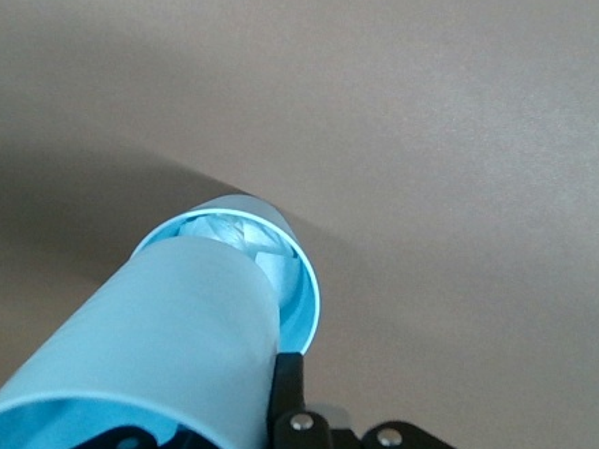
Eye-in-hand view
Depth reading at the spot at <165, 86>? Give it in cm. Just the number.
26.4
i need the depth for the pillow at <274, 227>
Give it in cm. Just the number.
Not in view
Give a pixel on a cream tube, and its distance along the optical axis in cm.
No cream tube in this image
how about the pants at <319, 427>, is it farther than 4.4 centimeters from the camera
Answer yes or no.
Not in view
